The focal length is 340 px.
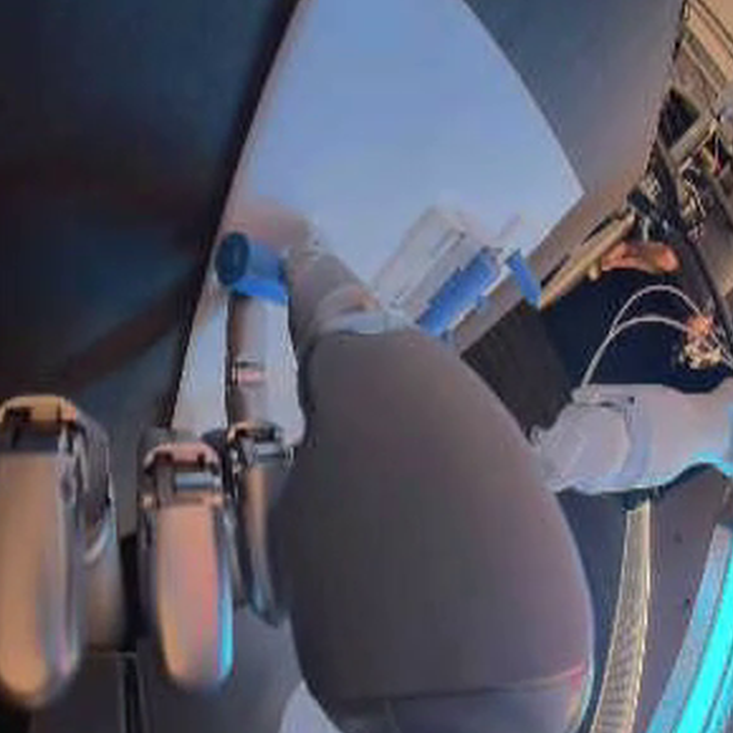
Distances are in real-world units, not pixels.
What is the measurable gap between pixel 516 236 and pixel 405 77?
214 millimetres

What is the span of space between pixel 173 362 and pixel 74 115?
10.4 centimetres

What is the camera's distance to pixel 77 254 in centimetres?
7.1

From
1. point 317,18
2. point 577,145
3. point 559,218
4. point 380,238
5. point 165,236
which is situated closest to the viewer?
point 317,18

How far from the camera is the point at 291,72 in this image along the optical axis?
2.87 inches

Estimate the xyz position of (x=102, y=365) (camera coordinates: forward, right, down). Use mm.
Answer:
(108, -103, -2)

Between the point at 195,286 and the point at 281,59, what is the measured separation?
0.239 feet

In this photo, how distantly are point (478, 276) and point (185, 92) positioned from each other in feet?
0.58

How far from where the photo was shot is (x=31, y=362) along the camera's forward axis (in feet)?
0.27

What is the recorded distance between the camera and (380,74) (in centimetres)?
8.8

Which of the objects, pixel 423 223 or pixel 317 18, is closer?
pixel 317 18

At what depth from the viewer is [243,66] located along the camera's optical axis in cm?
6.9

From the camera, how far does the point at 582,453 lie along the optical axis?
364 mm

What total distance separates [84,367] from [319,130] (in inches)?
4.36

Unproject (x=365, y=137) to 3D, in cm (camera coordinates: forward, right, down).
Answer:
(10.5, 0.1, -6.1)

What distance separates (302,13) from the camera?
6.5 centimetres

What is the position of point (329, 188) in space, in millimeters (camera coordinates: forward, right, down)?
(115, -12, -51)

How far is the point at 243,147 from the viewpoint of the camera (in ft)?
0.28

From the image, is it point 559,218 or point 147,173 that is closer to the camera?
point 147,173

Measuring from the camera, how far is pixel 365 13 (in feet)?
0.23

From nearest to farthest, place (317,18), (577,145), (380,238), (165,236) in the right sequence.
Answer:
1. (317,18)
2. (165,236)
3. (380,238)
4. (577,145)

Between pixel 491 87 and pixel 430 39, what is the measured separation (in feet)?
0.15

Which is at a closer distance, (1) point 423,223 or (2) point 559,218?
(1) point 423,223
